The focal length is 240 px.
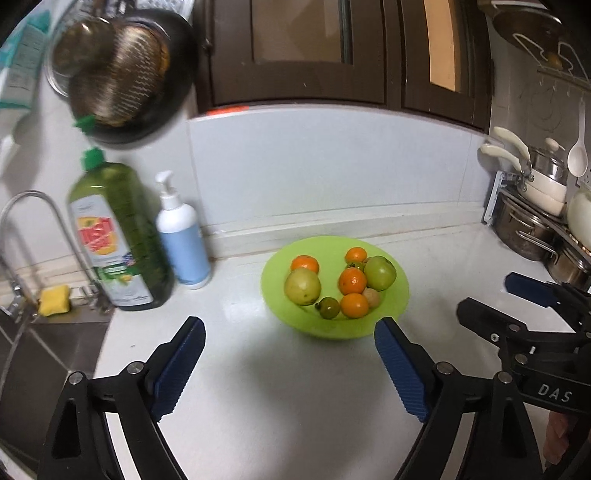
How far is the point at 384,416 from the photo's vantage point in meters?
0.181

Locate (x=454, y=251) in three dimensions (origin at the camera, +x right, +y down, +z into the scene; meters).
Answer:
(0.339, 0.019, 0.425)

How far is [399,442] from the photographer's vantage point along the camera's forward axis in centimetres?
15.3

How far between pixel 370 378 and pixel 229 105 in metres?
0.458

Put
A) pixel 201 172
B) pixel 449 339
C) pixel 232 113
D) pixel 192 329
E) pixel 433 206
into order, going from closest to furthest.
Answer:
pixel 192 329 → pixel 449 339 → pixel 232 113 → pixel 201 172 → pixel 433 206

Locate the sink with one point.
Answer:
(41,352)

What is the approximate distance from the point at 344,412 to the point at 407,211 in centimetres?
41.0

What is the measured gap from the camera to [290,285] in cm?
30.1

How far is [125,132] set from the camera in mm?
254

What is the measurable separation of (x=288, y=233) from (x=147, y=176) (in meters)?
0.267

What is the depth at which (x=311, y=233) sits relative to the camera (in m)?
0.435

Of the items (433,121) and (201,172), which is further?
(433,121)

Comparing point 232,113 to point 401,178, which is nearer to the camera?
point 232,113

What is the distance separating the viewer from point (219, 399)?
20.3 centimetres

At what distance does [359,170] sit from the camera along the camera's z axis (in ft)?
1.330

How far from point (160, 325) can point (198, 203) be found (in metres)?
0.204

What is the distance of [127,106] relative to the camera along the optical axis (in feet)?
0.734

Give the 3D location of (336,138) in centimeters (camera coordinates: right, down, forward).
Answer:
(6.7, -16.9, 36.5)
